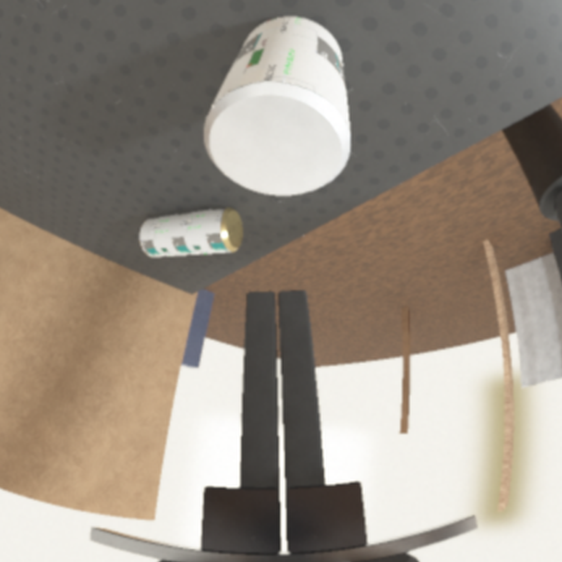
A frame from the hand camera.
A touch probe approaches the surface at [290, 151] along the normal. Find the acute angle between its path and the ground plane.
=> About 90 degrees.
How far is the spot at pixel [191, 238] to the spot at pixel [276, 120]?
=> About 25.1cm.
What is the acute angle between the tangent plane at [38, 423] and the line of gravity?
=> About 0 degrees.
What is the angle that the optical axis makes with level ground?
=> About 24 degrees.
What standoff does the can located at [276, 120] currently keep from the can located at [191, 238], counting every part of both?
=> About 15.3cm.
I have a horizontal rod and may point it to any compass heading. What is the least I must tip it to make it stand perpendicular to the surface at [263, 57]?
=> About 0 degrees.
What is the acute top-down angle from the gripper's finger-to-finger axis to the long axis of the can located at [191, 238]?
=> About 17 degrees.
